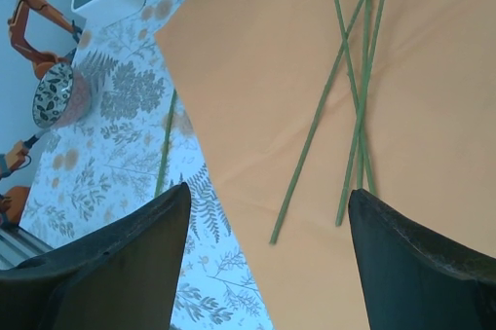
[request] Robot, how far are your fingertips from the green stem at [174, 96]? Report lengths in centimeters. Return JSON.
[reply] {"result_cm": 44.4}
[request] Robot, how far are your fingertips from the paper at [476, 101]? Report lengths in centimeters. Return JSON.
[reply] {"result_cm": 27.5}
